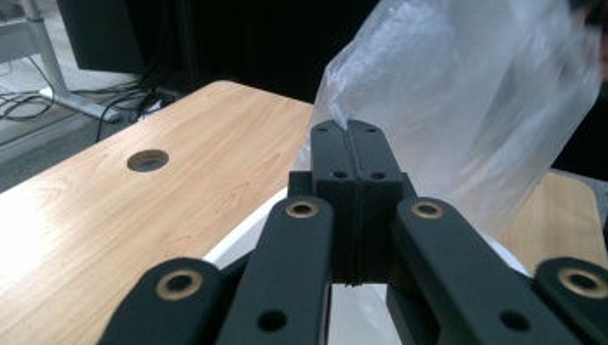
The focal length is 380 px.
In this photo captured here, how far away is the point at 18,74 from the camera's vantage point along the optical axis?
200.7 cm

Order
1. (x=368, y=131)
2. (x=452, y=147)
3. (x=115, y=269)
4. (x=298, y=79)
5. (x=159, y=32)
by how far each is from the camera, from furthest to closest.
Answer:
(x=159, y=32) > (x=298, y=79) > (x=115, y=269) > (x=452, y=147) > (x=368, y=131)

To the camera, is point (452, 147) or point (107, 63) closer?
point (452, 147)

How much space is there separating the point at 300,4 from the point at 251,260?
146.1 centimetres

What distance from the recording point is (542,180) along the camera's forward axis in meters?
0.472

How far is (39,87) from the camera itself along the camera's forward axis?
1893 millimetres

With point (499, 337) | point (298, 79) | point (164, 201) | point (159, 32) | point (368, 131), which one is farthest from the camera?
point (159, 32)

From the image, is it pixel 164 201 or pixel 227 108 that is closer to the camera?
pixel 164 201

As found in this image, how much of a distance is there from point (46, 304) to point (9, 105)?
1.911 meters

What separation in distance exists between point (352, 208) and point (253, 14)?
1542 millimetres

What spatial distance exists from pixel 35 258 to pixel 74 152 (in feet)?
4.606

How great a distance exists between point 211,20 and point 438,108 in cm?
154.1

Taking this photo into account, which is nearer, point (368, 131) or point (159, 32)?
point (368, 131)

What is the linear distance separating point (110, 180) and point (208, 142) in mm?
129

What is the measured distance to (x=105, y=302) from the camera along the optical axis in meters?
0.319

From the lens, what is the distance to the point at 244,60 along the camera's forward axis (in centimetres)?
160.3

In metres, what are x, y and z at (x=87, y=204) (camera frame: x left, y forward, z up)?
(0.230, 0.412, -0.034)

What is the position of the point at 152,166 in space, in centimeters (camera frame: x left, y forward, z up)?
(18.5, 47.1, 0.8)

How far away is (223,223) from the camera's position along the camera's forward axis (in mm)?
395

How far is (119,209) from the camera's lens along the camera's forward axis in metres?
0.407

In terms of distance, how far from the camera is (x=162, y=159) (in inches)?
19.01

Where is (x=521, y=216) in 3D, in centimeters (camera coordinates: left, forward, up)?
(-24.7, 41.7, -5.0)

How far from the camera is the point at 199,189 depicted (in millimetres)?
439
